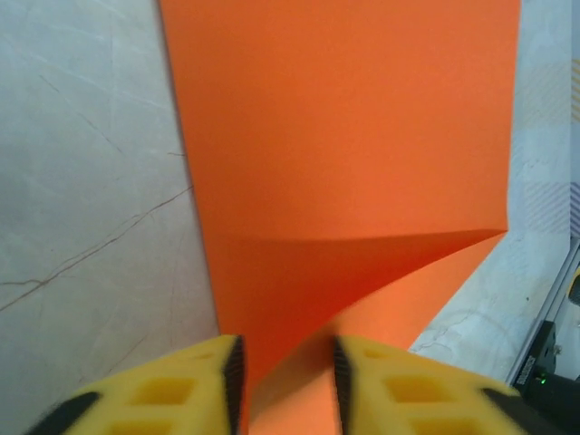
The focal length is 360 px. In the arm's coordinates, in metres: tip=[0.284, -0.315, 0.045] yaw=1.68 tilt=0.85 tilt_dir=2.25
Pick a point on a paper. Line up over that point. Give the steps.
Paper: pixel (344, 162)
Spot straight below the gripper: (257, 340)
Offset right in the picture ≈ 0.023 m
Offset up in the picture ≈ 0.051 m
Picture right, in the arm's axes = (cos(yaw), sin(yaw)) = (cos(1.68), sin(1.68)) = (-0.109, 0.994)
Picture up, in the arm's axes = (-sin(yaw), cos(yaw)) = (-0.994, -0.109)
Move = offset right × picture right + offset up × picture up = 0.023 × (-0.109, 0.994) + 0.051 × (-0.994, -0.109) = (-0.053, 0.017) m
Goal = tip + move = (0.284, -0.315) + (-0.053, 0.017) = (0.231, -0.298) m
Length of the move = √((-0.053)² + 0.017²) = 0.056 m
Lined up already (within 0.02 m)? 0.056 ≥ 0.02, so no
